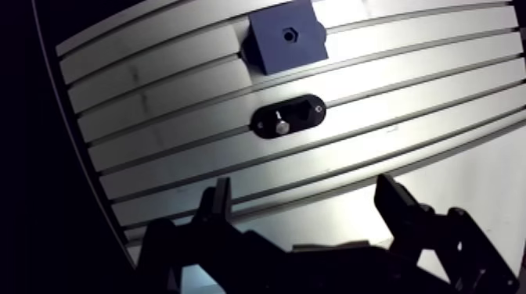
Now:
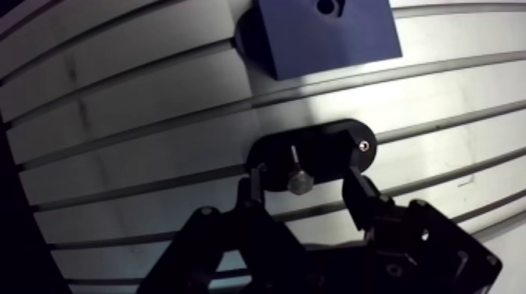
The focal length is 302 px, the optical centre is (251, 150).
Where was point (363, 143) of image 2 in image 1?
[318, 107]
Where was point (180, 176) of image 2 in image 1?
[211, 135]
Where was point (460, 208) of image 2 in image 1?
[391, 147]
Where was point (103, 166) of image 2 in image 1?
[159, 135]
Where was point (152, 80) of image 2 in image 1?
[191, 78]
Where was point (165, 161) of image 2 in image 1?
[201, 127]
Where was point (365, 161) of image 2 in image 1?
[319, 118]
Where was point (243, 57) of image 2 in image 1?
[245, 63]
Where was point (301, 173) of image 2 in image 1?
[282, 122]
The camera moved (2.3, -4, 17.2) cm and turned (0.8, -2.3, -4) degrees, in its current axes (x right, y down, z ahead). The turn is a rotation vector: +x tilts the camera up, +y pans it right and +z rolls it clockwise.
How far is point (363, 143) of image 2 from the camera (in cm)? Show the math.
Match in image 1: (318, 107)
Lens distortion: too large to triangulate
Depth by eye ≈ 22.3 cm
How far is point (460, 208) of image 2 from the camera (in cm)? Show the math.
Match in image 1: (391, 147)
Lens distortion: too large to triangulate
Depth by eye ≈ 23.8 cm
